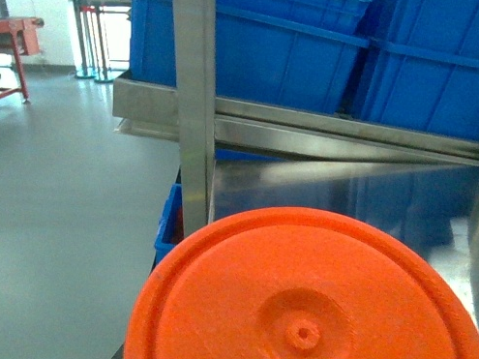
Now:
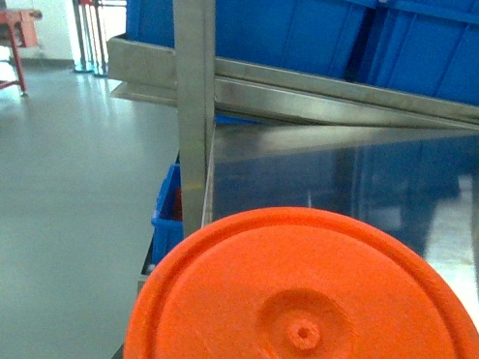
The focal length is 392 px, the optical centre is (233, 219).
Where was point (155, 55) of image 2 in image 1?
[158, 95]
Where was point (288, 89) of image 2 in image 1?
[285, 126]
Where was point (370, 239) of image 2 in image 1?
on the gripper
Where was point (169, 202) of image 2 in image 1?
[171, 225]
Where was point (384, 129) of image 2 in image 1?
[378, 164]
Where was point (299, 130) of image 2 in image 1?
[296, 165]
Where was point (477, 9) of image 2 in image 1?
[465, 51]
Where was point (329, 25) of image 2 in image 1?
[324, 63]
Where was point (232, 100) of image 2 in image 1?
[232, 137]
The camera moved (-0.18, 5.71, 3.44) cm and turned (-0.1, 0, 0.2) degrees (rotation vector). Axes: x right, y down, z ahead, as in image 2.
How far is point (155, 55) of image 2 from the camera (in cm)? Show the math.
Match in image 1: (158, 95)
Lens distortion: small
Without the rotation = (158, 95) rotated by (0.1, 0, -0.2) degrees = (158, 95)
Shift in y = 95 - 55 = 40 px
Pixels from centre = 95 - 219 = -124 px
Depth = (focal length * move down - pixels from centre * move ahead) / shift = (392 * 5.71 - (-124) * 3.44) / 40 = (2238.32 - (-426.56)) / 40 = 2664.88 / 40 = 66.6 cm
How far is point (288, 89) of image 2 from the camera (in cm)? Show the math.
Match in image 1: (285, 126)
Lens distortion: small
Without the rotation = (285, 126) rotated by (0.1, 0, -0.2) degrees = (285, 125)
Shift in y = 125 - 89 = 36 px
Pixels from centre = 125 - 219 = -94 px
Depth = (focal length * move down - pixels from centre * move ahead) / shift = (392 * 5.71 - (-94) * 3.44) / 36 = (2238.32 - (-323.36)) / 36 = 2561.68 / 36 = 71.2 cm
